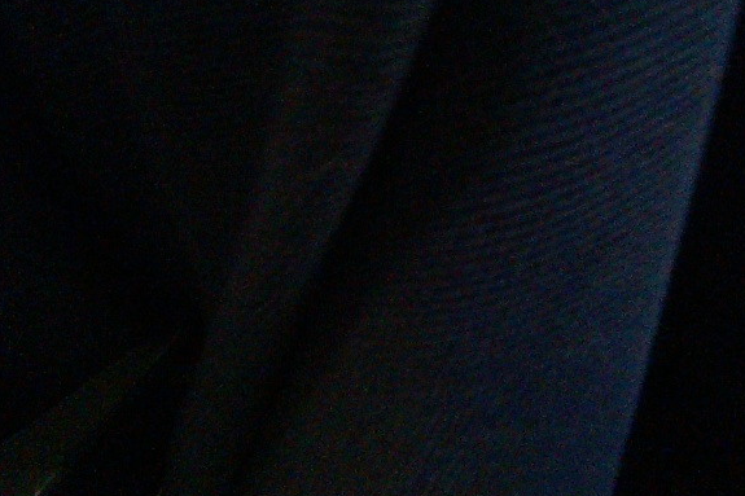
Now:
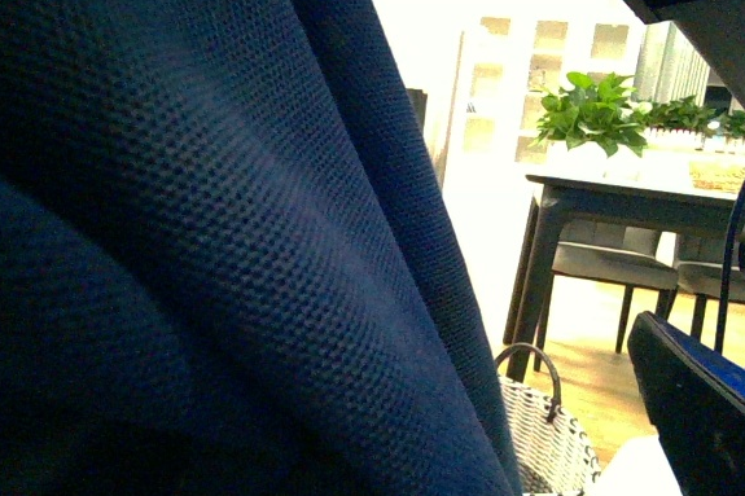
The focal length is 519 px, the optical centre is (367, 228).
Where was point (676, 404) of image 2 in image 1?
on the gripper
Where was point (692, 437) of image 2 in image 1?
on the gripper
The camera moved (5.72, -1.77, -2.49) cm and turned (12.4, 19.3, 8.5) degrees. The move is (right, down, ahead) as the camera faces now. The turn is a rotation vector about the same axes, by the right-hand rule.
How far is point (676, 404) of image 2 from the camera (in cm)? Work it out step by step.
Match in image 1: it moves with the camera, so can't triangulate
Depth: about 8.6 cm
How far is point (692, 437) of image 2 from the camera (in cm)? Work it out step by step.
Match in image 1: it moves with the camera, so can't triangulate
Depth: about 8.3 cm
